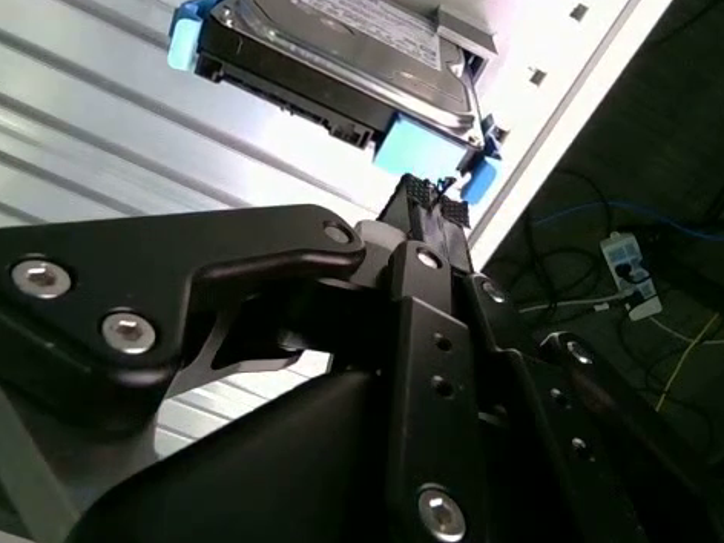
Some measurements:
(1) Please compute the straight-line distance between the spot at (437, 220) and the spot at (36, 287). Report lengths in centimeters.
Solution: Close to 10.1 centimeters.
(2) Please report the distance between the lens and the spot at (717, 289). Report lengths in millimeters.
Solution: The camera is 1324 millimeters from the spot at (717, 289).
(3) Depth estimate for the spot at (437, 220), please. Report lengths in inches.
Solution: 6.0 inches from the camera.
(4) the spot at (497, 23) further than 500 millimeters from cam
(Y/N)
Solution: N.
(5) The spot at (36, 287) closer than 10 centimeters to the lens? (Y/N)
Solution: Y.
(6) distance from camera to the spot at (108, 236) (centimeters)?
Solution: Roughly 8.5 centimeters from the viewpoint.
